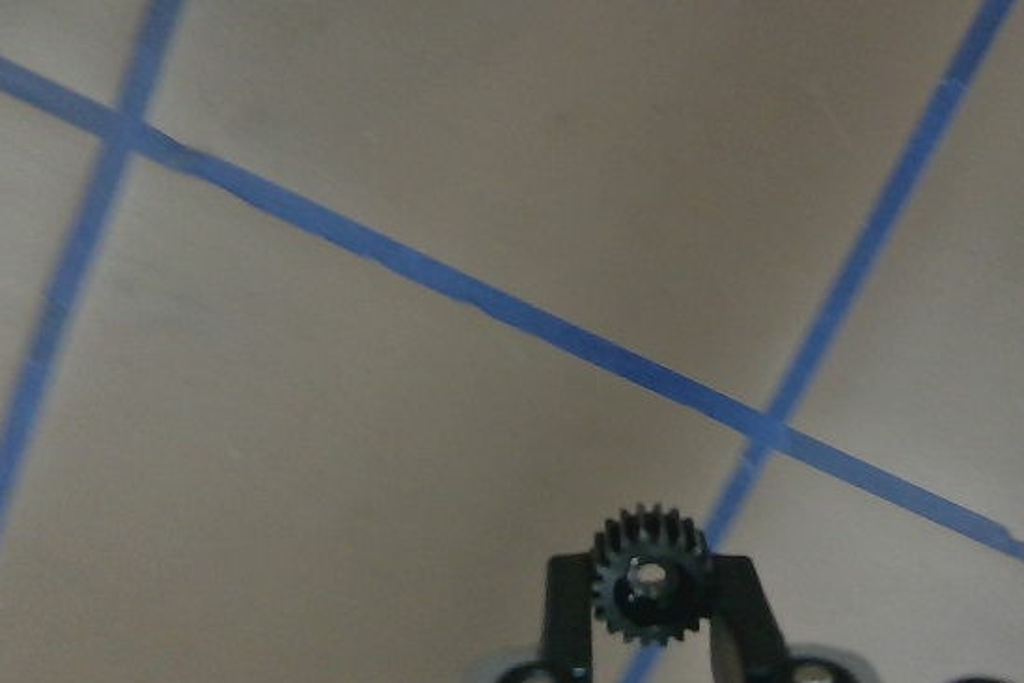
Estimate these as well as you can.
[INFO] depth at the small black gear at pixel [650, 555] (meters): 0.149
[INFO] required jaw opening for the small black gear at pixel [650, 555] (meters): 0.019
